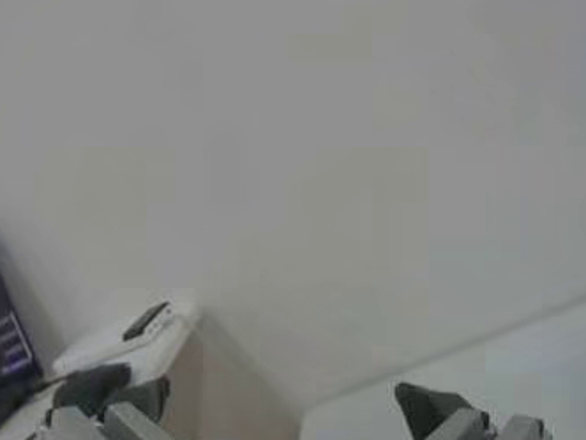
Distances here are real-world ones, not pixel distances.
**Question:** What distance is there between pixel <475, 340> and pixel <403, 53>? Answer in a sentence.
**Answer:** The distance from pixel <475, 340> to pixel <403, 53> is 14.3 inches.

**Question:** What's the z-distance of pixel <48, 156> from the camera? Answer in a sentence.
**Answer:** Pixel <48, 156> sits 29.9 inches from the camera.

**Question:** Could you estimate how far pixel <475, 340> is from the camera? Answer in a sentence.
**Answer:** Pixel <475, 340> sits 29.3 inches from the camera.

**Question:** How far is pixel <306, 128> to pixel <219, 177>? Answer in a sentence.
**Answer:** Pixel <306, 128> and pixel <219, 177> are 4.9 inches apart.

**Question:** How far back from the lens is pixel <219, 177>? Answer in a sentence.
**Answer:** From the look of it, pixel <219, 177> is 29.1 inches from the camera.

**Question:** the depth at pixel <306, 128>? Answer in a sentence.
**Answer:** Measured from the camera, pixel <306, 128> is 28.0 inches away.

